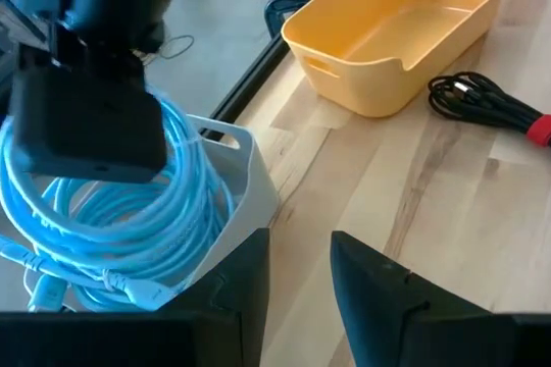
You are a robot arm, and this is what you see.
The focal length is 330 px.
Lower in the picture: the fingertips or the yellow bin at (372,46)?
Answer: In the picture, the fingertips appear lower than the yellow bin at (372,46).
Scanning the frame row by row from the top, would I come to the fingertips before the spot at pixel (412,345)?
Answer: Yes.
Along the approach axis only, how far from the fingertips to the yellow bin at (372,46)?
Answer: The approach-axis offset between the TCP and the yellow bin at (372,46) is 33.0 cm.
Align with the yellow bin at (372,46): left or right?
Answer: For alignment with the yellow bin at (372,46), the direction of travel is right.
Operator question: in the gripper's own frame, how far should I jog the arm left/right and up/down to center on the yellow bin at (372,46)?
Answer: To line the gripper up with the yellow bin at (372,46) in its own frame, it should move 11.1 cm to the right and 8.0 cm up.
